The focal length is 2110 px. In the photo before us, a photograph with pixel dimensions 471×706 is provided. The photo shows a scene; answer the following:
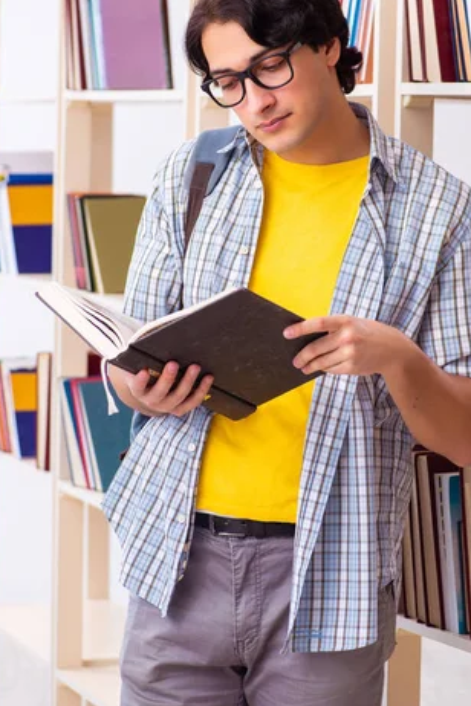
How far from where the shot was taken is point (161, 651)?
108 inches

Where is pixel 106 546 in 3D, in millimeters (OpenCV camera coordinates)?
(-341, 511, 5596)

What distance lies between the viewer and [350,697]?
8.84 ft

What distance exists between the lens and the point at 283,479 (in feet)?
8.68

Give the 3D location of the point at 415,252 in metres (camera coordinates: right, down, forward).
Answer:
(0.23, -0.13, 2.65)

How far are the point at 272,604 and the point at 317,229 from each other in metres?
0.48

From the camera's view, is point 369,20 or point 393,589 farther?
point 369,20

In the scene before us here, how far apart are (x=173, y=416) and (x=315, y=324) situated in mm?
501

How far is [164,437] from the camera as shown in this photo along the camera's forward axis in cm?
278

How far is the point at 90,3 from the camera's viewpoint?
462cm

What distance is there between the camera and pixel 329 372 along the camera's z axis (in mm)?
2462

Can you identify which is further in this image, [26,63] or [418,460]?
[26,63]

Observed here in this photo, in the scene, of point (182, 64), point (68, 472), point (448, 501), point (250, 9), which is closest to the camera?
point (250, 9)

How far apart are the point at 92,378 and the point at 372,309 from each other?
7.27 feet

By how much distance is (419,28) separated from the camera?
330 centimetres

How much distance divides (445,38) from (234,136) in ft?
1.92

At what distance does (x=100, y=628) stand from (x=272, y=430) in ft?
8.83

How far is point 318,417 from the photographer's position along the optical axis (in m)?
2.65

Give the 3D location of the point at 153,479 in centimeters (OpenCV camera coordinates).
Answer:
(-11, 17, 278)

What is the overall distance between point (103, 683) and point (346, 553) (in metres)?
2.19

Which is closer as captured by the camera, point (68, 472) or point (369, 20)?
point (369, 20)

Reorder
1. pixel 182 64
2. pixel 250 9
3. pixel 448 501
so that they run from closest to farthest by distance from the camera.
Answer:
pixel 250 9
pixel 448 501
pixel 182 64

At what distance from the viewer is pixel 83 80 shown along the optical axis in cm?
471
